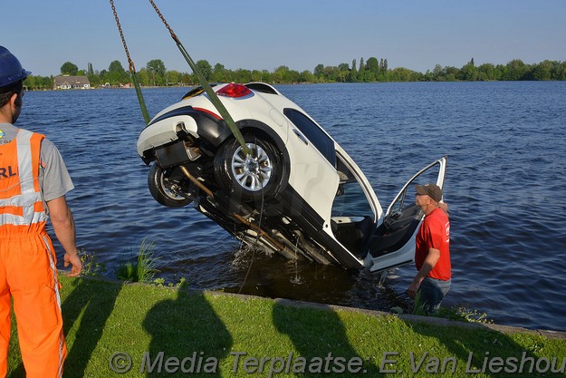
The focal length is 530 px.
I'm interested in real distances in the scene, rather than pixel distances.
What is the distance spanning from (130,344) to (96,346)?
303mm

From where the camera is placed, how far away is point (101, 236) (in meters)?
11.5

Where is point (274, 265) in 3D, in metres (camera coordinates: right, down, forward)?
(-0.14, 1.32, 9.29)

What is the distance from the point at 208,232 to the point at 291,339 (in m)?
7.04

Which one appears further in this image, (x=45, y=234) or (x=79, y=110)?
(x=79, y=110)

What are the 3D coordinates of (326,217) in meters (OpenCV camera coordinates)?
(0.56, 0.36, 6.92)

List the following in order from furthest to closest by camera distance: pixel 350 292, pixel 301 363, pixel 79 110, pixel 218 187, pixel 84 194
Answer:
pixel 79 110
pixel 84 194
pixel 350 292
pixel 218 187
pixel 301 363

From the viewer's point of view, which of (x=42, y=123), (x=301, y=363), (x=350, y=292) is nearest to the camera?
(x=301, y=363)

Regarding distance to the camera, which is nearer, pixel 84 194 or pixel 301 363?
pixel 301 363

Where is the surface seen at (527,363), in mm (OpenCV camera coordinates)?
(2157, 1533, 4705)

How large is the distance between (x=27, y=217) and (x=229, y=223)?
4.68 m

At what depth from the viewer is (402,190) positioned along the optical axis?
28.1 feet

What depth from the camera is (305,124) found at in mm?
6913

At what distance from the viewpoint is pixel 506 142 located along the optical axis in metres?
25.8

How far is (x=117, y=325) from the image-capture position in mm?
5352

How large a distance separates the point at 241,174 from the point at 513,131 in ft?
91.2

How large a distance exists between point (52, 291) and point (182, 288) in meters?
3.00

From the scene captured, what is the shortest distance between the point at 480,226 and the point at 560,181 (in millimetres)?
6409

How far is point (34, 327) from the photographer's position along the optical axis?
3.33 metres

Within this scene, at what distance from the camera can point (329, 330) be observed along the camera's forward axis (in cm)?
526

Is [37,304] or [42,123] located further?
[42,123]

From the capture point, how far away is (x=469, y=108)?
161 ft

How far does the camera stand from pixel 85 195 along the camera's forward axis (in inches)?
604
